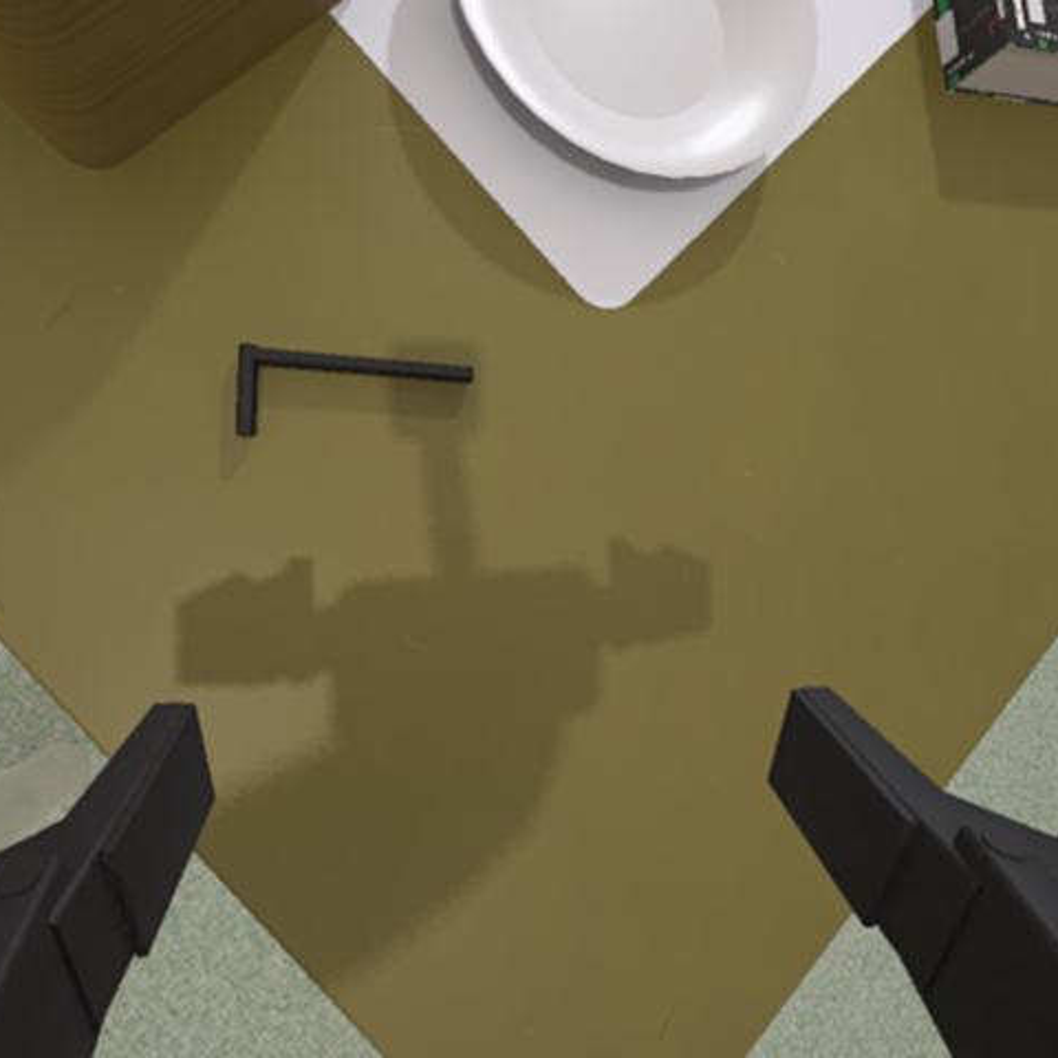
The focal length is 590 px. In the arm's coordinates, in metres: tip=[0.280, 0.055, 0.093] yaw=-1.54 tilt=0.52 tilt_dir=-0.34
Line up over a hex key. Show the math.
Hex key: pixel (325, 364)
Spot straight below the gripper: (409, 662)
Offset right in the picture ≈ -0.030 m
Offset up in the picture ≈ 0.106 m
Picture right, in the arm's axes = (cos(yaw), sin(yaw)) = (cos(-1.54), sin(-1.54)) = (0.031, -1.000)
Picture up, in the arm's axes = (-sin(yaw), cos(yaw)) = (1.000, 0.031)
Move = offset right × picture right + offset up × picture up = -0.030 × (0.031, -1.000) + 0.106 × (1.000, 0.031) = (0.105, 0.033) m
Target = tip + move = (0.280, 0.055) + (0.105, 0.033) = (0.385, 0.088) m
Length of the move = √(0.105² + 0.033²) = 0.110 m
Already lined up (within 0.02 m)? 0.110 ≥ 0.02, so no
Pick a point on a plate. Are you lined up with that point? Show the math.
Plate: pixel (657, 73)
Spot straight below the gripper: (409, 662)
Offset right in the picture ≈ 0.112 m
Offset up in the picture ≈ 0.247 m
Picture right, in the arm's axes = (cos(yaw), sin(yaw)) = (cos(-1.54), sin(-1.54)) = (0.031, -1.000)
Picture up, in the arm's axes = (-sin(yaw), cos(yaw)) = (1.000, 0.031)
Move = offset right × picture right + offset up × picture up = 0.112 × (0.031, -1.000) + 0.247 × (1.000, 0.031) = (0.250, -0.104) m
Target = tip + move = (0.280, 0.055) + (0.250, -0.104) = (0.530, -0.049) m
Length of the move = √(0.250² + (-0.104)²) = 0.271 m
Lined up (within 0.02 m)? 0.271 ≥ 0.02, so no
